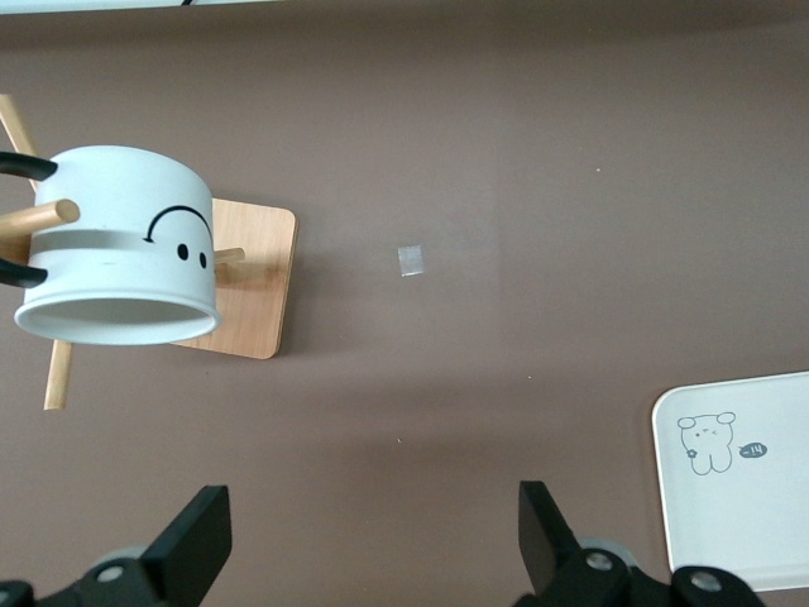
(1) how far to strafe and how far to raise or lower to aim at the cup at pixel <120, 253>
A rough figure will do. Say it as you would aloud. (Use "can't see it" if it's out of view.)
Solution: Left: one hundred twenty-seven millimetres, up: eighty-two millimetres.
